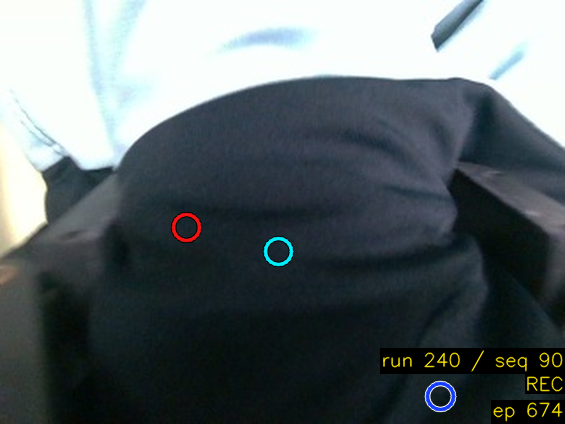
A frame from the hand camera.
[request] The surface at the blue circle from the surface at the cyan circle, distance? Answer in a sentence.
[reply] Going straight from the surface at the blue circle to the surface at the cyan circle covers 3.6 cm.
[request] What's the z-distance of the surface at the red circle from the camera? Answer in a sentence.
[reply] Looking through the camera, the surface at the red circle is about 7.2 cm away.
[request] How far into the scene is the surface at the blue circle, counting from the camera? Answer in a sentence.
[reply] Relative to the camera, the surface at the blue circle sits at a depth of 6.2 cm.
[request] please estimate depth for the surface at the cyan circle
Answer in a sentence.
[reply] Measured from the camera, the surface at the cyan circle is 7.1 cm away.
